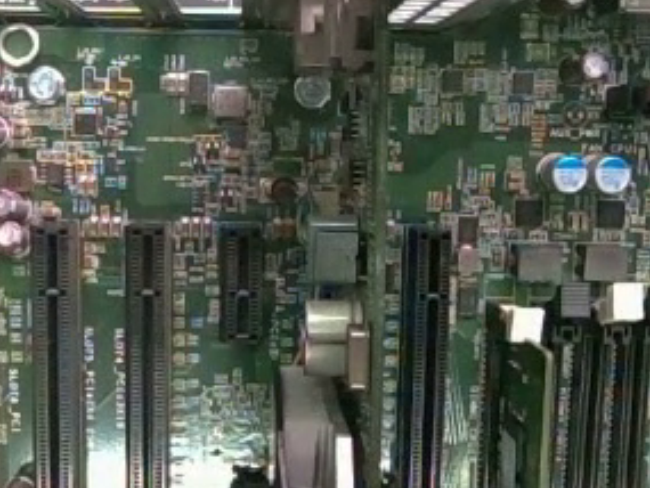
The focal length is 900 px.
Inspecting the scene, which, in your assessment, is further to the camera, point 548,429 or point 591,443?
point 591,443

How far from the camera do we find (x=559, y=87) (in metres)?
0.203

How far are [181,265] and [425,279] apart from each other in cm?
5.4

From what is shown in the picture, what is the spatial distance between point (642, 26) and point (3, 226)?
0.480 feet

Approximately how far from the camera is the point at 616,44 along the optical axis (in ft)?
0.663

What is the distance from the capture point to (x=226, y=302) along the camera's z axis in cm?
19.9

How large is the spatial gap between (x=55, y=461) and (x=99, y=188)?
6.3 cm

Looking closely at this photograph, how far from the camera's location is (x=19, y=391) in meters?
0.199

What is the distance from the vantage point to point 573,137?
0.671 ft

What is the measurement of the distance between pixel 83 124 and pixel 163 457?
0.254ft

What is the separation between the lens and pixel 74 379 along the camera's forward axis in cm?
20.0

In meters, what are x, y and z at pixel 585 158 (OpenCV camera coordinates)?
(0.057, -0.019, 0.202)

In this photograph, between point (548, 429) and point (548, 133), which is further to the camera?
point (548, 133)

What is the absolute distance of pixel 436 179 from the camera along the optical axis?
20.3cm

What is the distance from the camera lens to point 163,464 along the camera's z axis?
20.4 centimetres

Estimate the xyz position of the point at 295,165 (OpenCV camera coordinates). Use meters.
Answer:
(-0.007, -0.018, 0.200)

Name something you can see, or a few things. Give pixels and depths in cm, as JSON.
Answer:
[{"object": "motherboard", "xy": [137, 336], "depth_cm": 20.1}]
